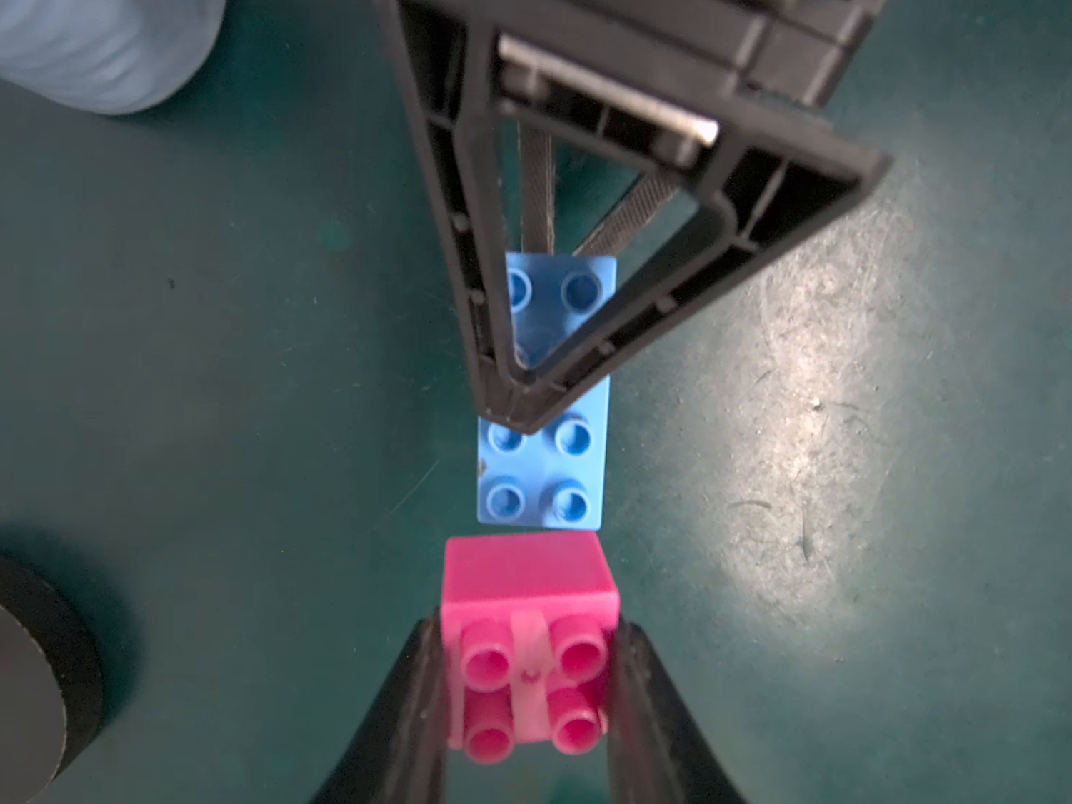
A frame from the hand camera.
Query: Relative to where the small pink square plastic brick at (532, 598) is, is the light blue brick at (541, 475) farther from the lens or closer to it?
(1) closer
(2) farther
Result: (2) farther
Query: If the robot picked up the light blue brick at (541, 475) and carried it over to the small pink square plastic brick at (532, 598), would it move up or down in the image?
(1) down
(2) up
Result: (1) down
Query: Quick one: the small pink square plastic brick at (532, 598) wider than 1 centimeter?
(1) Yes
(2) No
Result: (1) Yes
